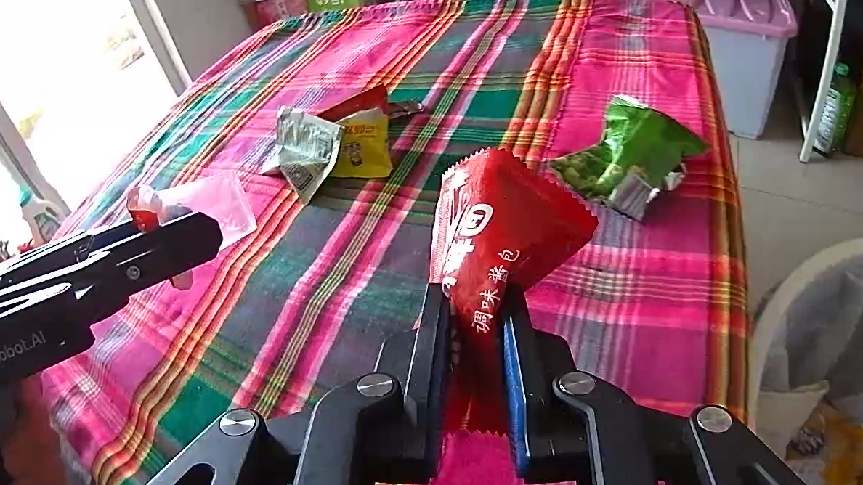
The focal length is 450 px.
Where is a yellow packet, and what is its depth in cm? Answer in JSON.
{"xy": [365, 156], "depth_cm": 28.8}
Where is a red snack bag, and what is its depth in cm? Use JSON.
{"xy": [506, 225], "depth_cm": 12.4}
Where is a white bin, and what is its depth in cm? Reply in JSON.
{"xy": [748, 19], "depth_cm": 76.0}
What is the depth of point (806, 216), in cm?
76.4
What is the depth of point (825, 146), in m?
0.83
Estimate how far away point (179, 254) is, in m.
0.14
